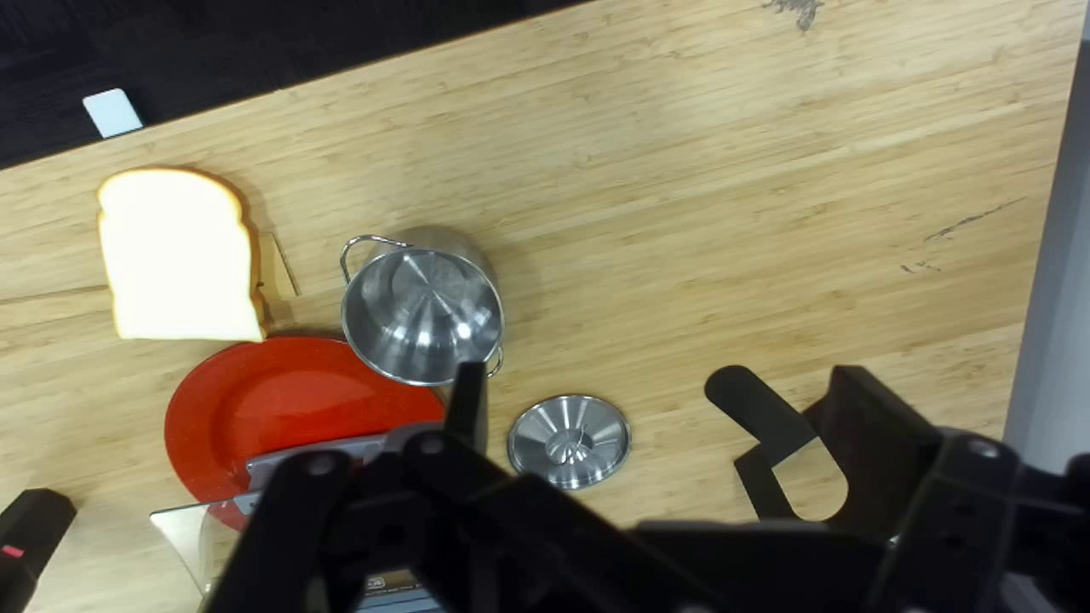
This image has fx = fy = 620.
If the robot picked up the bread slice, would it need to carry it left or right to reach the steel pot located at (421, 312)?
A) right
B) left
A
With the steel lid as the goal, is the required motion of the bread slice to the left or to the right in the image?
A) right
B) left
A
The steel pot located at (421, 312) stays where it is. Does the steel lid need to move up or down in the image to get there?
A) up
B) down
A
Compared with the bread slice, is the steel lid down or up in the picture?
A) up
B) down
B
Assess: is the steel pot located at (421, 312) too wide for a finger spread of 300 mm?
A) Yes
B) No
B
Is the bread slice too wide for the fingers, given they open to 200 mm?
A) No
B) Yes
A
